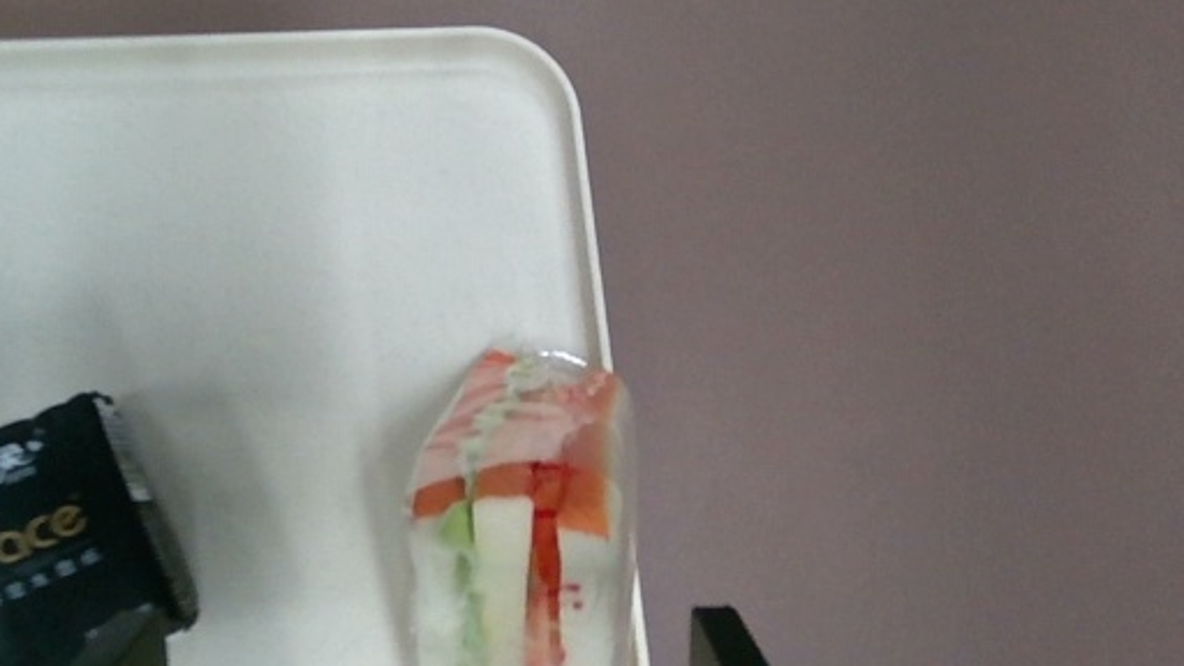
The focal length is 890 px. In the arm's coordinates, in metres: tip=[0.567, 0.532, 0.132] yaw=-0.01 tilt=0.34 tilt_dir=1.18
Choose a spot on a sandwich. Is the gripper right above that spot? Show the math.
Sandwich: pixel (521, 600)
Where the gripper would land: (421, 578)
Error right in the picture: about 0.023 m
Error up in the picture: about -0.005 m
Picture right, in the arm's axes = (cos(yaw), sin(yaw)) = (cos(-0.01), sin(-0.01)) = (1.000, -0.010)
Picture up, in the arm's axes = (-sin(yaw), cos(yaw)) = (0.010, 1.000)
Move = error right * picture right + error up * picture up = 0.023 * (1.000, -0.010) + (-0.005) * (0.010, 1.000) = (0.023, -0.005) m
New position = tip + move = (0.567, 0.532) + (0.023, -0.005) = (0.590, 0.527) m
Length of the move = sqrt(0.023^2 + (-0.005)^2) = 0.024 m
Lined up (within 0.02 m)? 0.024 >= 0.02, so no
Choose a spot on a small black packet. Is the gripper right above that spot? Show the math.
Small black packet: pixel (56, 542)
Where the gripper would land: (421, 578)
Error right in the picture: about -0.099 m
Error up in the picture: about 0.008 m
Picture right, in the arm's axes = (cos(yaw), sin(yaw)) = (cos(-0.01), sin(-0.01)) = (1.000, -0.010)
Picture up, in the arm's axes = (-sin(yaw), cos(yaw)) = (0.010, 1.000)
Move = error right * picture right + error up * picture up = -0.099 * (1.000, -0.010) + 0.008 * (0.010, 1.000) = (-0.099, 0.009) m
New position = tip + move = (0.567, 0.532) + (-0.099, 0.009) = (0.468, 0.541) m
Length of the move = sqrt((-0.099)^2 + 0.009^2) = 0.099 m
Lined up (within 0.02 m)? 0.099 >= 0.02, so no
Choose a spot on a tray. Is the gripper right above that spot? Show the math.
Tray: pixel (206, 264)
Where the gripper would land: (421, 578)
Error right in the picture: about -0.068 m
Error up in the picture: about 0.095 m
Picture right, in the arm's axes = (cos(yaw), sin(yaw)) = (cos(-0.01), sin(-0.01)) = (1.000, -0.010)
Picture up, in the arm's axes = (-sin(yaw), cos(yaw)) = (0.010, 1.000)
Move = error right * picture right + error up * picture up = -0.068 * (1.000, -0.010) + 0.095 * (0.010, 1.000) = (-0.067, 0.096) m
New position = tip + move = (0.567, 0.532) + (-0.067, 0.096) = (0.500, 0.628) m
Length of the move = sqrt((-0.067)^2 + 0.096^2) = 0.117 m
Lined up (within 0.02 m)? 0.117 >= 0.02, so no
